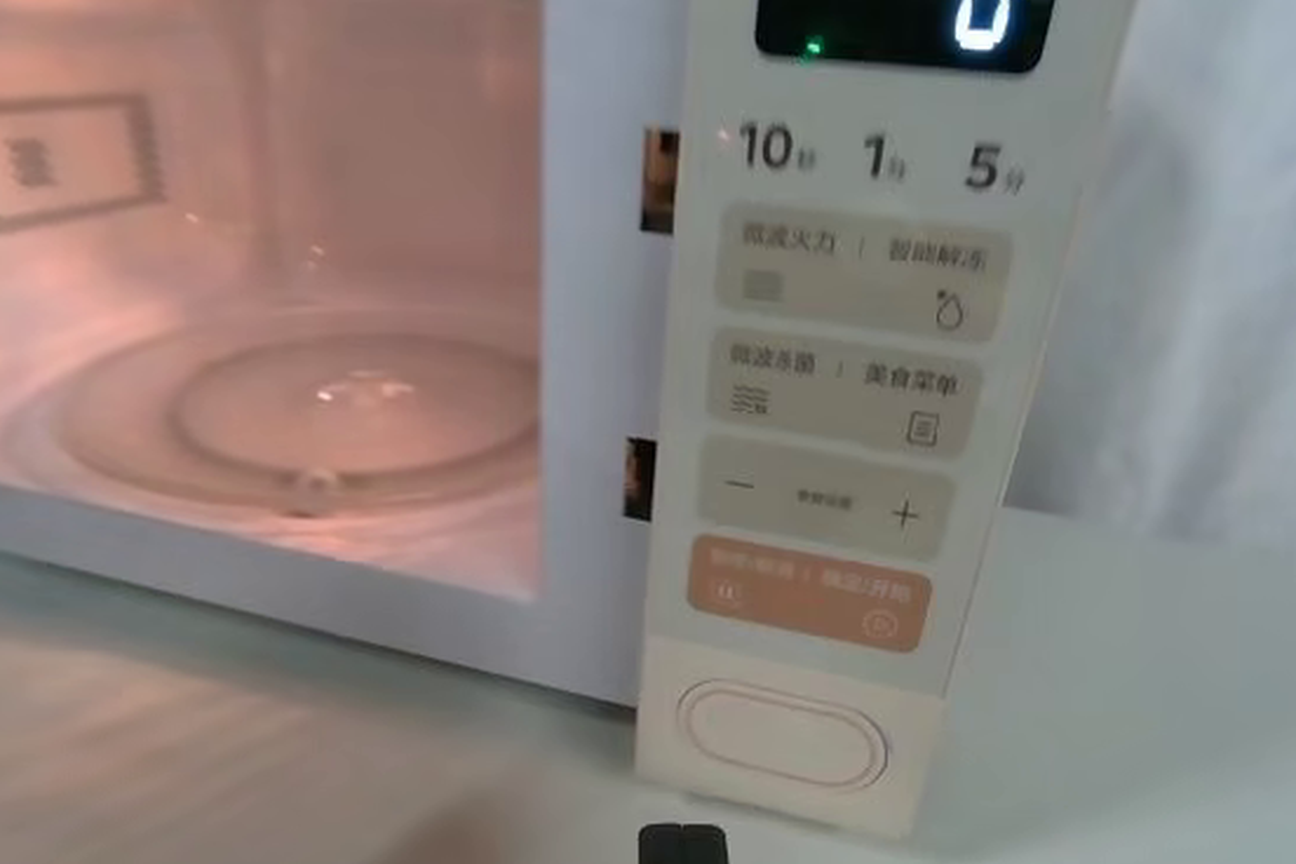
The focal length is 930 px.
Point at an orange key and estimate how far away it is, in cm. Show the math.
Location: (811, 595)
Edge pixels: (691, 567), (923, 617)
Apparent size = sqrt((923 - 691)^2 + (617 - 567)^2) = 237 px
Real size: about 5.8 cm
Depth = focal length * real size / apparent size = 930 * 5.8 / 237 = 22.8 cm
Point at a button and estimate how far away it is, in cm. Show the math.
Location: (783, 736)
Edge pixels: (678, 711), (886, 760)
Apparent size = sqrt((886 - 678)^2 + (760 - 711)^2) = 214 px
Real size: about 5.8 cm
Depth = focal length * real size / apparent size = 930 * 5.8 / 214 = 25.2 cm
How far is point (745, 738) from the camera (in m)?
0.258
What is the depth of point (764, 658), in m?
0.243
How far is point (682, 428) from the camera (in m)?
0.220
